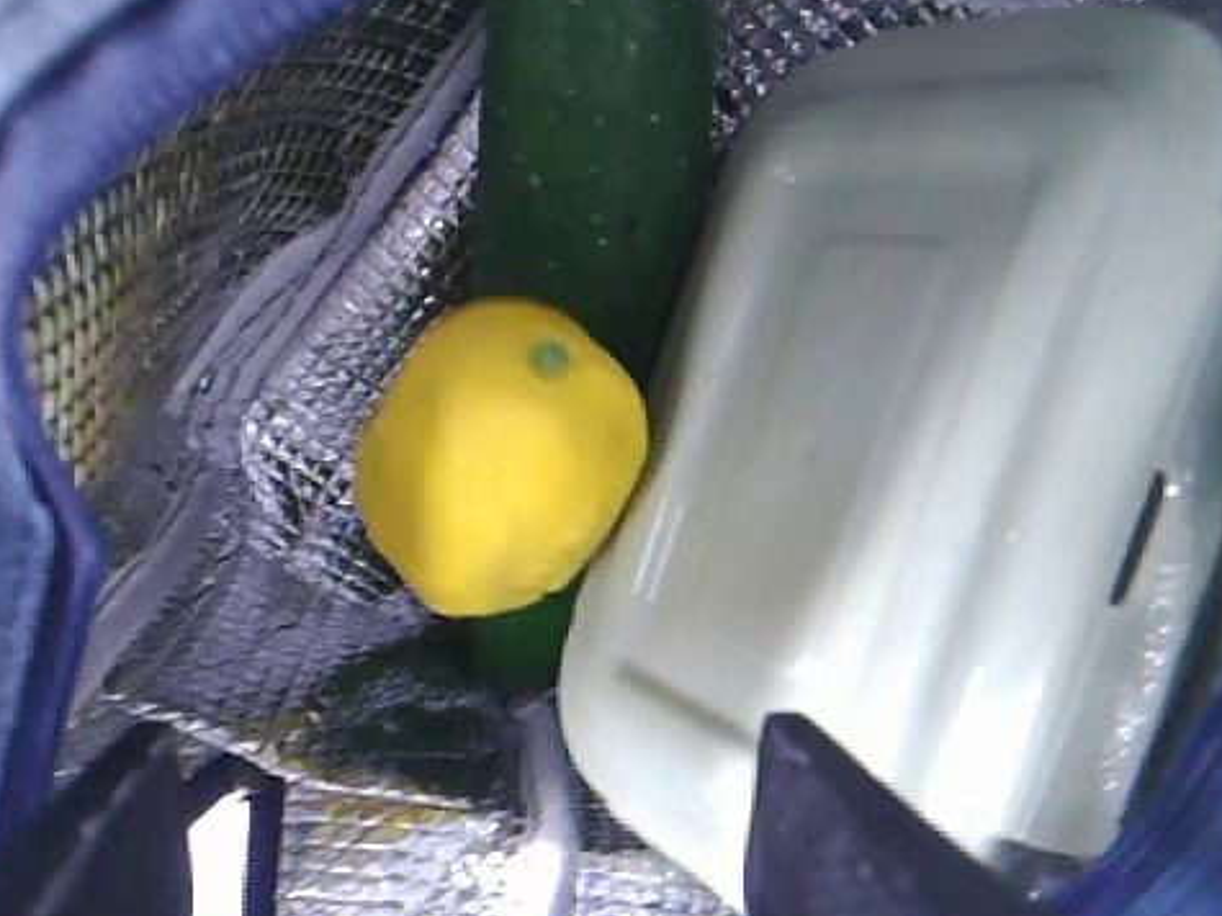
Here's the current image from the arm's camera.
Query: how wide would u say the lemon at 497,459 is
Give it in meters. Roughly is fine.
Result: 0.05 meters
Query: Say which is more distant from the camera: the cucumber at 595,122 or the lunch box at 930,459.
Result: the cucumber
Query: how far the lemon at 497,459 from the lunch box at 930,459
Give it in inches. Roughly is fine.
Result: 3 inches
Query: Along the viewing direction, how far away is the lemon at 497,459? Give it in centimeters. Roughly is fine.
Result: 20 centimeters
